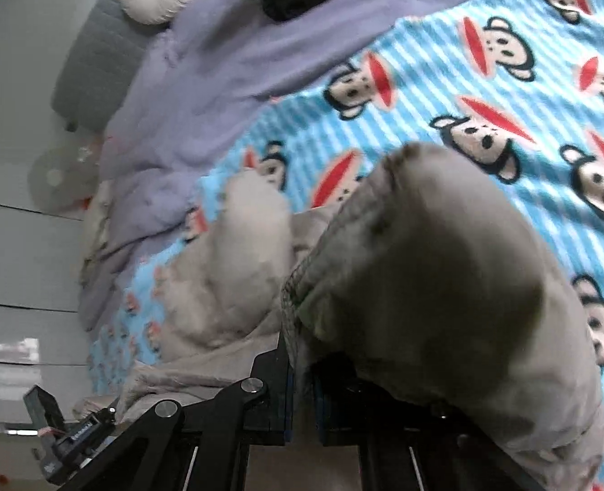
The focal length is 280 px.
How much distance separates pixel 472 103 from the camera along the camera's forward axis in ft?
0.601

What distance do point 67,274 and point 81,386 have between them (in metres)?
0.813

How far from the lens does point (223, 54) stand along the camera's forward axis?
0.458 metres

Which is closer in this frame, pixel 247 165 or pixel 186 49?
pixel 247 165

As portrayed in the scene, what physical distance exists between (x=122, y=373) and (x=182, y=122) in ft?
2.185

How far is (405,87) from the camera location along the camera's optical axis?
0.718 feet

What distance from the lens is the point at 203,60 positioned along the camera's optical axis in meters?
0.518

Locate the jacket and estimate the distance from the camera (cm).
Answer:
(421,270), 6.0 cm

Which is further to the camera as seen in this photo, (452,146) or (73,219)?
(73,219)

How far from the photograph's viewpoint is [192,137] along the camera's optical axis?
1.488 feet

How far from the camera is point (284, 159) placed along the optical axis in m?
0.289

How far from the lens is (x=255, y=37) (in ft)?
1.275

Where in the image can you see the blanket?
[535,134]

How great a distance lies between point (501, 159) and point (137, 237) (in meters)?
0.656

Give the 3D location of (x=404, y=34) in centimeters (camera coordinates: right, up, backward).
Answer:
(10.5, 22.2, -21.3)

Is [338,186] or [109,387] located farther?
[109,387]

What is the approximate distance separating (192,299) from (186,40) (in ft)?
3.104

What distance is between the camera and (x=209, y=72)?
476 mm

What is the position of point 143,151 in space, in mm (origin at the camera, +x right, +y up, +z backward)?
(-425, 257, -629)
